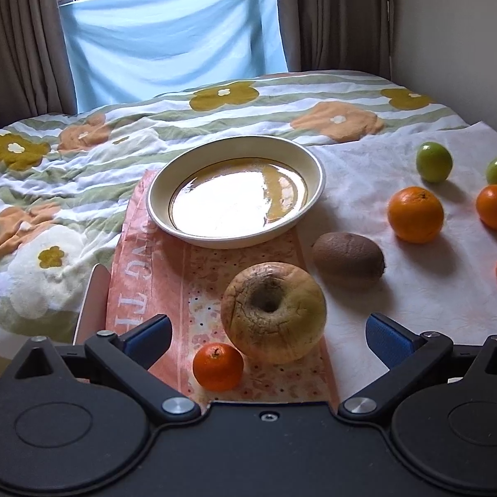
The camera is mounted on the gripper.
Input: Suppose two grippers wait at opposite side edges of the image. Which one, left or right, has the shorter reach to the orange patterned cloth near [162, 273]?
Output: Left
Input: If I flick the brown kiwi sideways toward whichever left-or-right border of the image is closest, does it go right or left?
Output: Right
